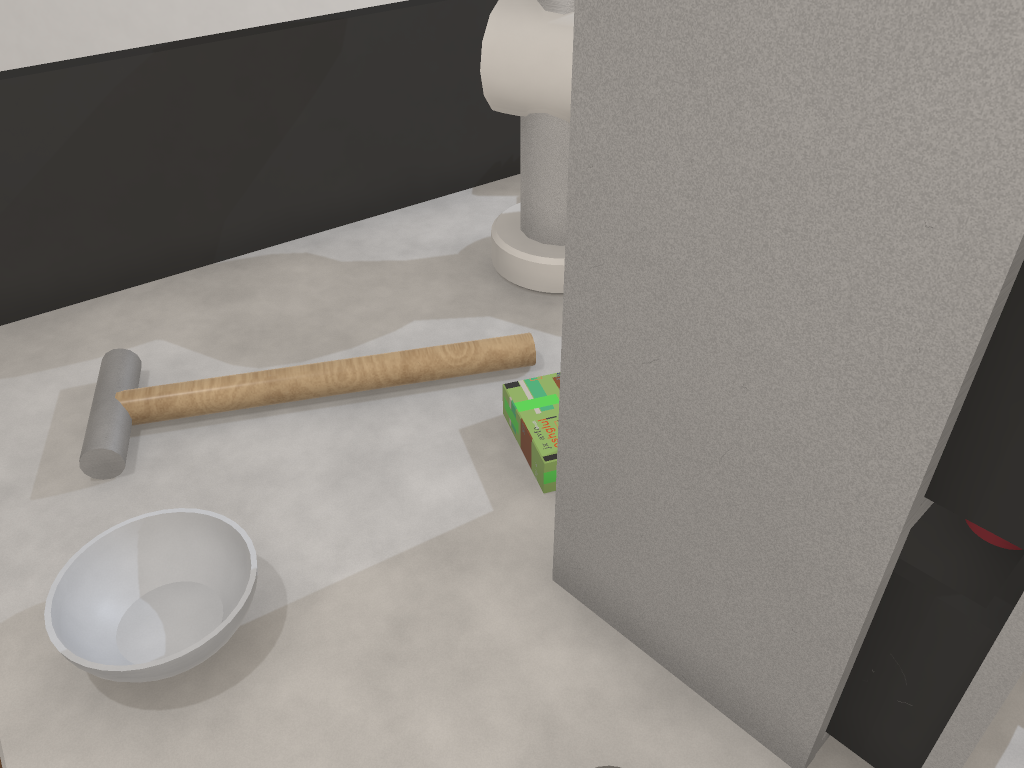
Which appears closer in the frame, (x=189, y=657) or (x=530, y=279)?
(x=189, y=657)

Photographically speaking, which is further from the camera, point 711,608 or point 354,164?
point 354,164

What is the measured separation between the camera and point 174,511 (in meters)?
0.479

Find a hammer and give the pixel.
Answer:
(270, 388)

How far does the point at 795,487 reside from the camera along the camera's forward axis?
32.1 cm

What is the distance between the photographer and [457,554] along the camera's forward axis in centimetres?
50.3

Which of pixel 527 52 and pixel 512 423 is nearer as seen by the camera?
pixel 512 423

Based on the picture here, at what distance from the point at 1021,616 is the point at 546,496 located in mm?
289

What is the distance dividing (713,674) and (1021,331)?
229 mm

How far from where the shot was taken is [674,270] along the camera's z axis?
12.45 inches

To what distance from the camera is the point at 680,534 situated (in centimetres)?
38.4

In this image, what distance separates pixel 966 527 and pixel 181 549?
1.484 feet

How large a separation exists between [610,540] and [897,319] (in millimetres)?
205

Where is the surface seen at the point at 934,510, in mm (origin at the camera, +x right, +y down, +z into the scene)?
(251, 75, 508)

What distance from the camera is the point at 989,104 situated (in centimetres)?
21.5

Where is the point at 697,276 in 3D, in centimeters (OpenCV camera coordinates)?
(6.7, -3.9, 31.0)

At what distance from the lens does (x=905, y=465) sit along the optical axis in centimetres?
28.1

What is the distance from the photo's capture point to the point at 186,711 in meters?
0.425
